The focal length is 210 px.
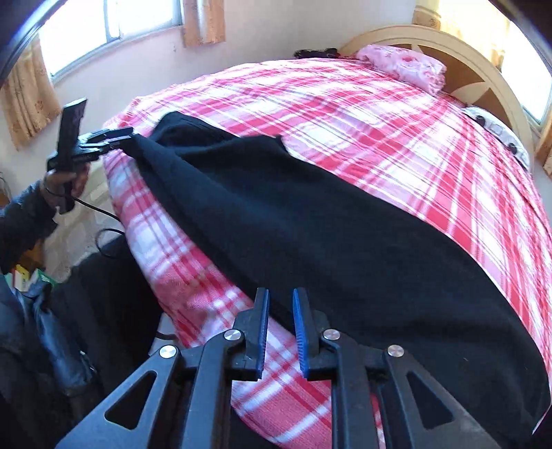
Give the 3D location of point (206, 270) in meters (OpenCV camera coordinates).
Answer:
(-0.068, 0.030, 0.195)

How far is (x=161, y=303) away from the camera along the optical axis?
194mm

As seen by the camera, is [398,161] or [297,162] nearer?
[297,162]

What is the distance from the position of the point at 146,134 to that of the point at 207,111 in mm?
141

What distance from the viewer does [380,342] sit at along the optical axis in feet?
0.454

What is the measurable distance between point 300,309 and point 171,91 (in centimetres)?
72.9

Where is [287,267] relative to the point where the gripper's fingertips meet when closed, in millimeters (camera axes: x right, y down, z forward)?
(7, -14, 41)

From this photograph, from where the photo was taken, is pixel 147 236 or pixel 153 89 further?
pixel 153 89

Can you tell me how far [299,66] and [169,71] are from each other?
0.984 meters

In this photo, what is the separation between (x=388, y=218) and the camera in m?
0.186

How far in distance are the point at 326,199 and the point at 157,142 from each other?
0.289 m

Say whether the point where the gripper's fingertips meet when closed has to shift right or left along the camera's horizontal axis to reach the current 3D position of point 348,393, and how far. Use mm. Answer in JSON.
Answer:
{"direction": "right", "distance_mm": 19}

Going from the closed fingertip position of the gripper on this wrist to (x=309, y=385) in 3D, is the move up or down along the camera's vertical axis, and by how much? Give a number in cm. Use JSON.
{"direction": "down", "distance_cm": 7.8}

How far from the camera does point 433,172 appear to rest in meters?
0.294

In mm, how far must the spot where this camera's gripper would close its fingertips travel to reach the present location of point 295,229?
76

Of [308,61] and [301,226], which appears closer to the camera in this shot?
[301,226]

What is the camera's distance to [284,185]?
0.223 meters

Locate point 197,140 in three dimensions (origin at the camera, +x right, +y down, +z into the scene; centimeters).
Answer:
(-11.8, -14.5, 27.6)

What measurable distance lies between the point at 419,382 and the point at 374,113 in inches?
21.21

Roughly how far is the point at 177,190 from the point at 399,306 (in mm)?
251

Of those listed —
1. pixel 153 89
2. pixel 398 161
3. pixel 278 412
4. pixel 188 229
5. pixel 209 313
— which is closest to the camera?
pixel 278 412

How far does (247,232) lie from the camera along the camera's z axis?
0.192 metres

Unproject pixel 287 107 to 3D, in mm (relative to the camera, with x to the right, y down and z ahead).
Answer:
(21, -279, 394)

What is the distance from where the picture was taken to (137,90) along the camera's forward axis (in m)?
0.933

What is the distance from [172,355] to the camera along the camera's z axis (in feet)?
0.204

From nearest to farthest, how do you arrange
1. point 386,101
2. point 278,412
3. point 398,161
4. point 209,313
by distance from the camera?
1. point 278,412
2. point 209,313
3. point 398,161
4. point 386,101

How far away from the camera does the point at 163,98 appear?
1.500ft
